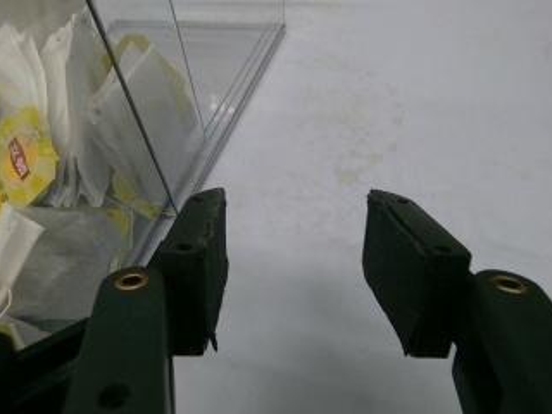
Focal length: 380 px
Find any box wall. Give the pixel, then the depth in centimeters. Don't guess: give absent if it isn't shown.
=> (133, 111), 12 cm
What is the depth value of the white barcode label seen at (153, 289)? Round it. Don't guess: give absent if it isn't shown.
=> absent
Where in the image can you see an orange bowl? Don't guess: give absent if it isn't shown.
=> absent
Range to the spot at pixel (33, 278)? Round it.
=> 11 cm
